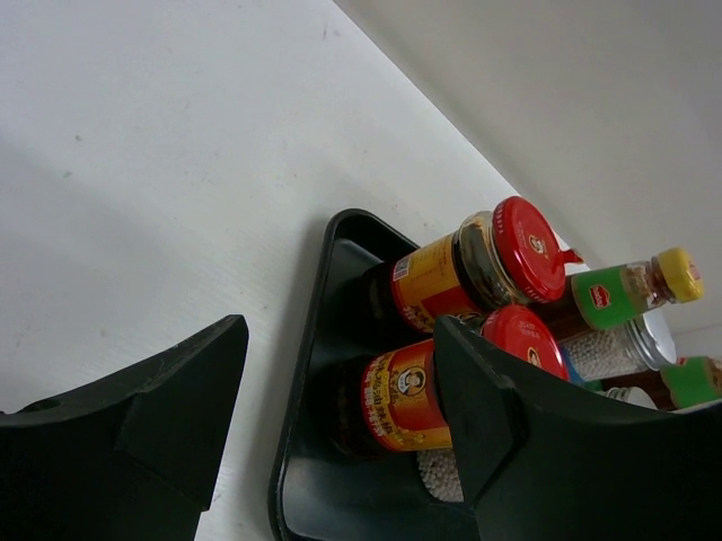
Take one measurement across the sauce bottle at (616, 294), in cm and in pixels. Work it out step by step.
Physical size ~ 3.6 cm
Endpoints: (609, 268), (624, 322)
Size in pixels = sqrt((624 - 609)**2 + (322 - 268)**2) = 56 px
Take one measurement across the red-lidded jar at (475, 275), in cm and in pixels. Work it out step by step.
Physical size ~ 13.0 cm
Endpoints: (376, 324), (555, 237)
Size in pixels = sqrt((555 - 376)**2 + (324 - 237)**2) = 199 px
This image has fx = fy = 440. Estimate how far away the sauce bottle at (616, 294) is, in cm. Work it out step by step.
Distance from the camera = focal length * physical size / size in pixels = 440 * 3.6 / 56 = 28.3 cm
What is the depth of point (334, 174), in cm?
37.3
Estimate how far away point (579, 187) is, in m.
0.643
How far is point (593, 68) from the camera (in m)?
0.503
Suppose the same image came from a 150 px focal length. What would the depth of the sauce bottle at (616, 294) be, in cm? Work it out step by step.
Distance from the camera = focal length * physical size / size in pixels = 150 * 3.6 / 56 = 9.6 cm
